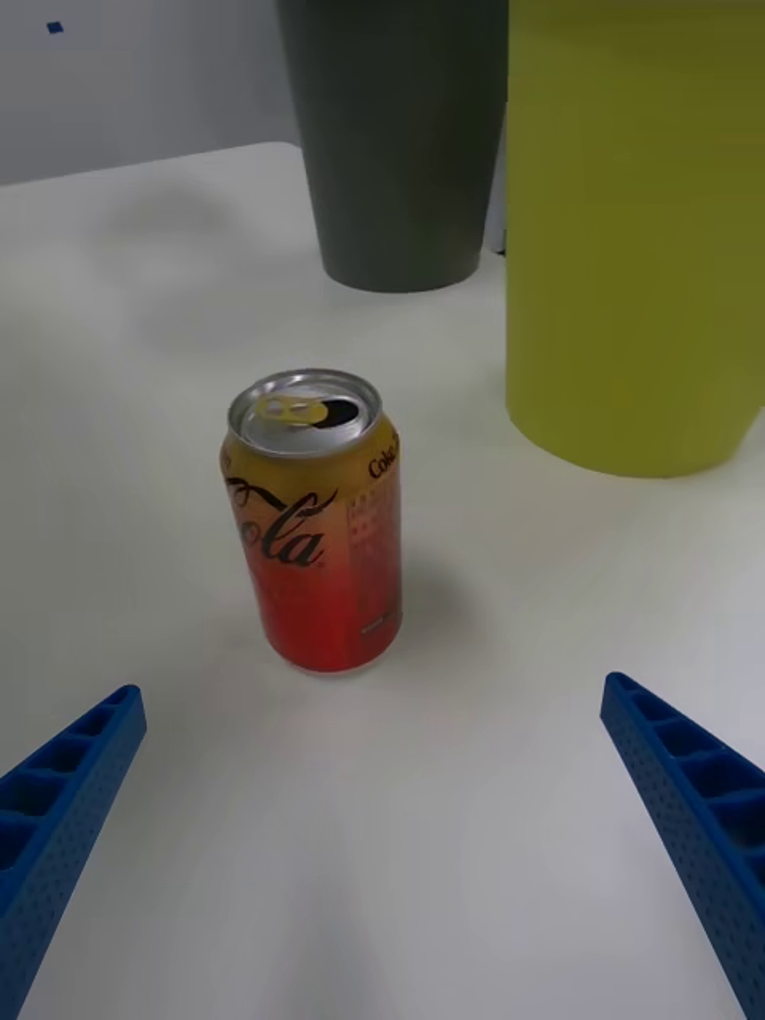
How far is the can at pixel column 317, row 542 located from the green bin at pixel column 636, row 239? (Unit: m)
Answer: 0.209 metres
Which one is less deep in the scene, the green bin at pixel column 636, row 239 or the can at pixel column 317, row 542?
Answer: the can
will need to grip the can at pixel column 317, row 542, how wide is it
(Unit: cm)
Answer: 6.4 centimetres
